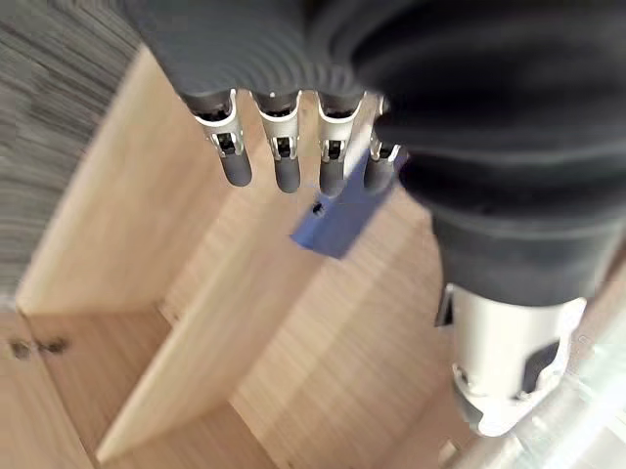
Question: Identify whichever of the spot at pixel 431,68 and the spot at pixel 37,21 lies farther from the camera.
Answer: the spot at pixel 37,21

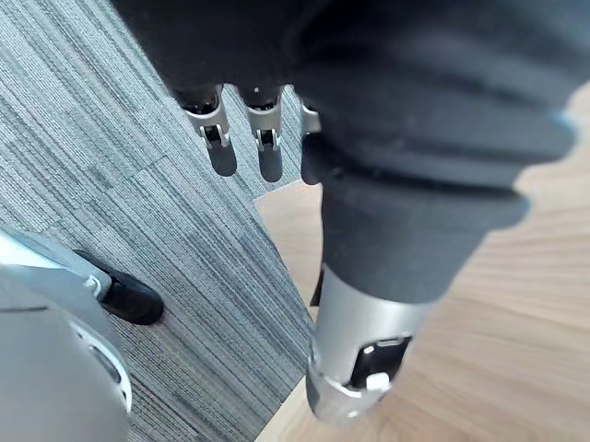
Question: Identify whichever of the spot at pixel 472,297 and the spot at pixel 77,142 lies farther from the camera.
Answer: the spot at pixel 77,142

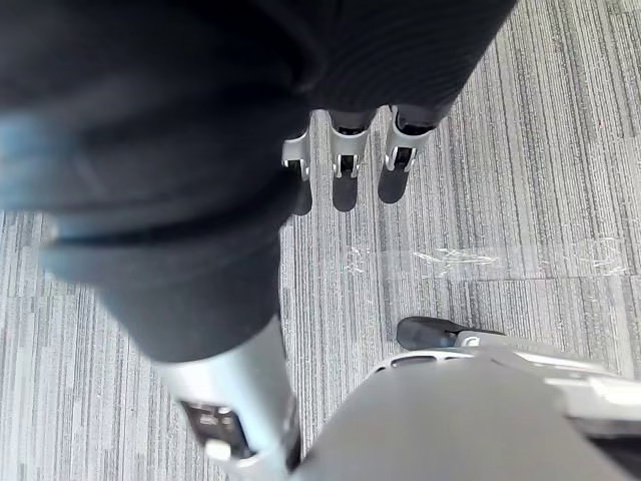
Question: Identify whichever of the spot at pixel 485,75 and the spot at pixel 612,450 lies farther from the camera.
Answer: the spot at pixel 485,75

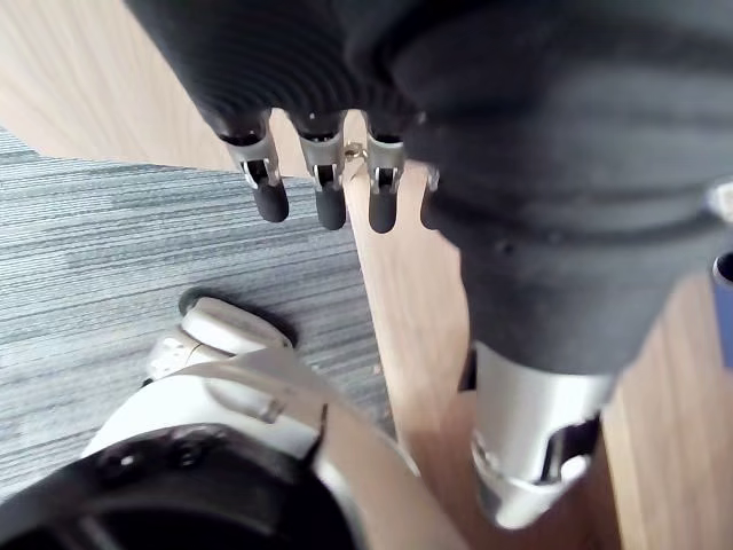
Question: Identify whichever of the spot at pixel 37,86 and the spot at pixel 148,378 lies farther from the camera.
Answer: the spot at pixel 148,378

